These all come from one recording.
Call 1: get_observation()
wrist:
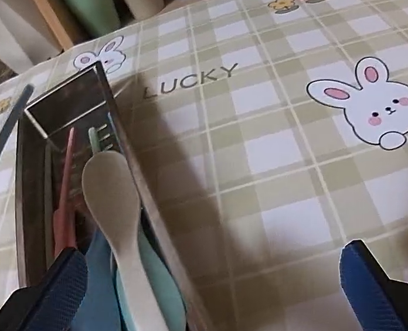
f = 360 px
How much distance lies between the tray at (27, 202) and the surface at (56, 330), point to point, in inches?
6.7 inches

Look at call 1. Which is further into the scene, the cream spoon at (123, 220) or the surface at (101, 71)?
the surface at (101, 71)

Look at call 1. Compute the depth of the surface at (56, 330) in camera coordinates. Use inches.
3.5 inches

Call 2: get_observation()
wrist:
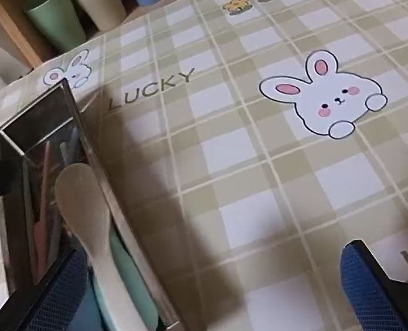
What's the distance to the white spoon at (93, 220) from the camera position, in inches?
9.1 inches

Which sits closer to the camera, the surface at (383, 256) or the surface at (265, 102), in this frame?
the surface at (383, 256)

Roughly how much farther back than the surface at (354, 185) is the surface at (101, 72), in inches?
7.6 inches

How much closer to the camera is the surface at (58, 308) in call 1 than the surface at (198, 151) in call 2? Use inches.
7.1 inches

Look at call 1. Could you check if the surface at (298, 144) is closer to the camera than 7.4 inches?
no

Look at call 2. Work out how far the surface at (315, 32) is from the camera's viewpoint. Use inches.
12.4 inches

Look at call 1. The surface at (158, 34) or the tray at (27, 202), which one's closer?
the tray at (27, 202)

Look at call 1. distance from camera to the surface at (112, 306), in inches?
7.0 inches

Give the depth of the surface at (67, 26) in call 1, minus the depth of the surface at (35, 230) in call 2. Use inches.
8.0 inches

